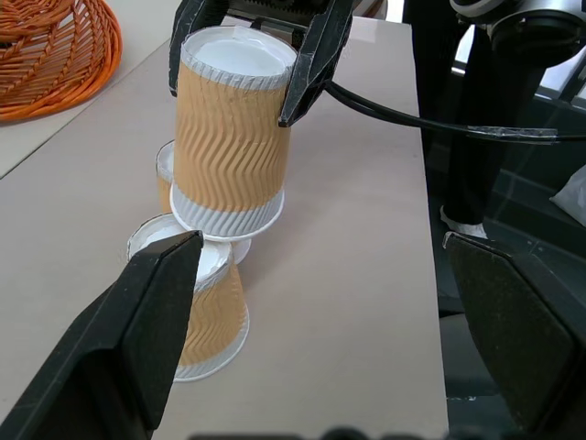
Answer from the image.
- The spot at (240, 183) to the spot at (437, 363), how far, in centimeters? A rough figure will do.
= 17
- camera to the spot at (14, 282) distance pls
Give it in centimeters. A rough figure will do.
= 25
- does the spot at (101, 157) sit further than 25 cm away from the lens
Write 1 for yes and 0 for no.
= 1
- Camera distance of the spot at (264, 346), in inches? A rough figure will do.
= 9
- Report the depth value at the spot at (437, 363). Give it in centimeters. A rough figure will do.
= 23
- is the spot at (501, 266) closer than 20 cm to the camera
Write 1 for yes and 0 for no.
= 1
